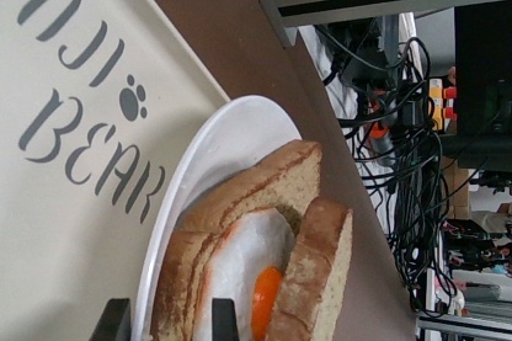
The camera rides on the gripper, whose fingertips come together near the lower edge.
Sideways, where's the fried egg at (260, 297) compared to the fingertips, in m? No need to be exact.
right by 0.04 meters

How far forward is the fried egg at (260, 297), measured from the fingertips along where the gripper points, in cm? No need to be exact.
about 5 centimeters

